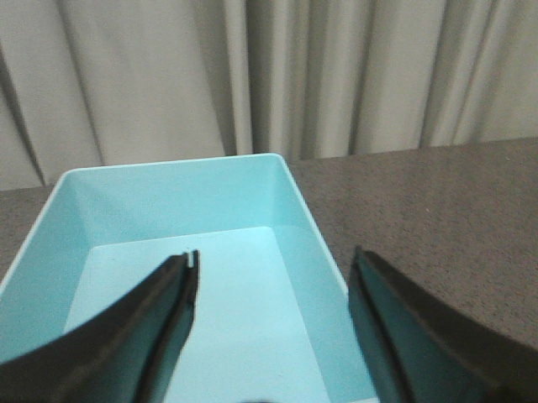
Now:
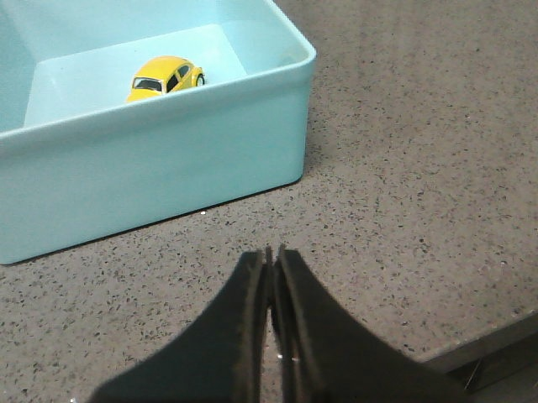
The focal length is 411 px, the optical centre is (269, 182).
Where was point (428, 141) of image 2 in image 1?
out of view
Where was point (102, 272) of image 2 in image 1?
out of view
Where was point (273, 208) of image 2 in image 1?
out of view
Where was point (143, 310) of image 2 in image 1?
out of view
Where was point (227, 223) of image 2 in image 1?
out of view
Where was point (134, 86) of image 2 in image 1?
hidden
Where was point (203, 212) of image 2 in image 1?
out of view
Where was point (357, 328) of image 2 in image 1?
on the gripper
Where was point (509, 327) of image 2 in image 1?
out of view
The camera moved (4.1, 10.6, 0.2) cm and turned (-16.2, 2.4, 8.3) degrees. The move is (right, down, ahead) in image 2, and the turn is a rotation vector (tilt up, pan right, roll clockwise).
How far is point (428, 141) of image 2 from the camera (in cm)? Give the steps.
In image 1: out of view, so can't triangulate
Depth by eye ~ 33.1 cm
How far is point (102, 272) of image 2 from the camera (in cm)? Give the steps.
In image 1: out of view, so can't triangulate
Depth by eye ~ 26.9 cm
